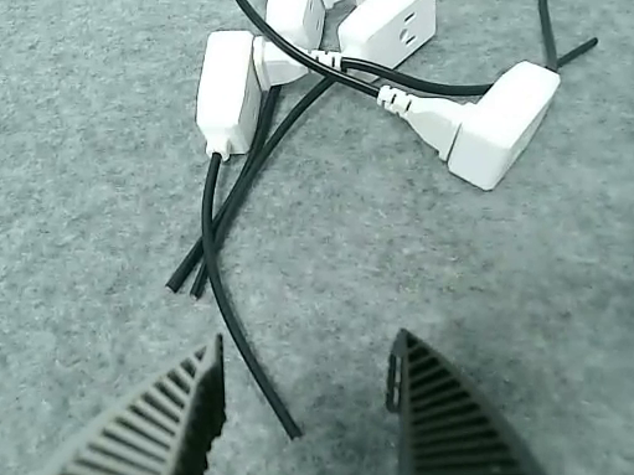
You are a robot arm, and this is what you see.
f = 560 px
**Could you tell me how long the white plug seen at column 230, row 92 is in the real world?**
It measures roughly 57 mm.

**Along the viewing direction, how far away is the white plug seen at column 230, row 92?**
Close to 240 mm.

